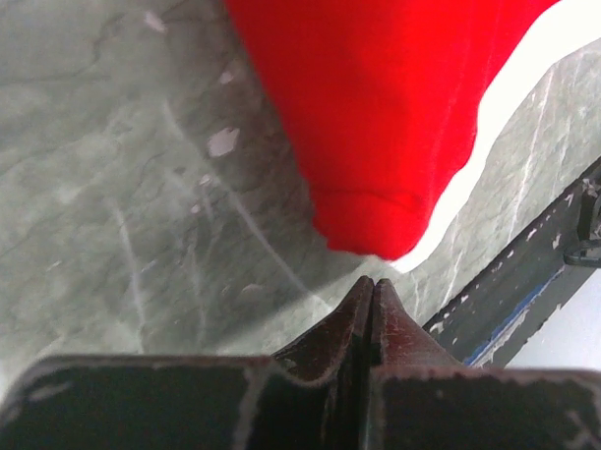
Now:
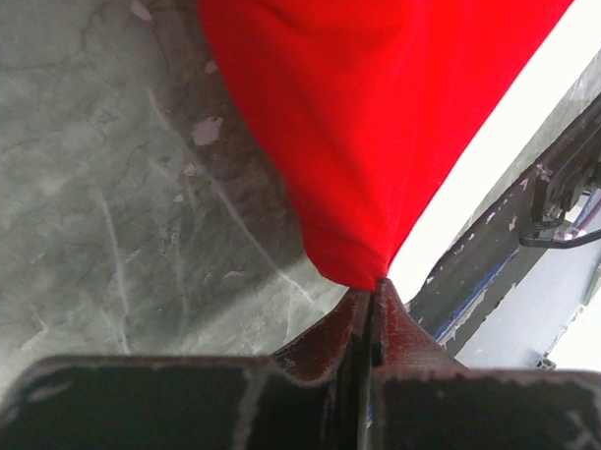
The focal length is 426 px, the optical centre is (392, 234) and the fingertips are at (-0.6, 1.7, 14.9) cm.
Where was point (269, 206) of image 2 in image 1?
[289, 219]
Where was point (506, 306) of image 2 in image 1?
[550, 328]
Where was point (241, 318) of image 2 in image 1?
[261, 333]
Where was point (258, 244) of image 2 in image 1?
[278, 256]
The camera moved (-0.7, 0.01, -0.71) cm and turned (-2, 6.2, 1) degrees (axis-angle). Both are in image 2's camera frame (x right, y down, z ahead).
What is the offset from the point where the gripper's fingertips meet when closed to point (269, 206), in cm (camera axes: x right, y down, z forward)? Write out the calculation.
Match in image 1: (289, 219)
Lens distortion: small
With the camera's turn undone = (289, 219) rotated by (2, -6.2, -1) degrees = (238, 206)
Disparity in x = 238 - 269 = -31 px
Pixels from centre = 238 - 392 = -154 px
Depth = (focal length · move right - pixels from centre · move ahead) / disparity = (426 · (-0.7) - (-154) · (-0.71)) / (-31) = (-298.2 - 109.34) / (-31) = -407.54 / (-31) = 13.1 cm
Right of the camera = (x - centre x) · depth / focal length = (269 - 392) · 13.1 / 426 = -3.8 cm
Down from the camera = (y - centre y) · depth / focal length = (206 - 234) · 13.1 / 426 = -0.9 cm
From the fingertips = (right, down, depth) - fingertips = (-3.8, -0.9, 13.1) - (-0.6, 1.7, 14.9) = (-3.2, -2.6, -1.8) cm
Would the fingertips close on that exact spot? no
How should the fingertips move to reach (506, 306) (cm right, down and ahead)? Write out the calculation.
Match in image 1: (550, 328)
Lens distortion: small
With the camera's turn undone = (550, 328) rotated by (2, -6.2, -1) degrees = (500, 307)
Disparity in x = 500 - 506 = -6 px, too small to triangulate
Depth ≈ 38.0 cm
Right of the camera = (x - centre x) · depth / focal length = (506 - 392) · 38.0 / 426 = 10.2 cm
Down from the camera = (y - centre y) · depth / focal length = (306 - 234) · 38.0 / 426 = 6.4 cm
From the fingertips = (right, down, depth) - fingertips = (10.2, 6.4, 38.0) - (-0.6, 1.7, 14.9) = (10.8, 4.7, 23.1) cm
Would the fingertips close on that exact spot? no
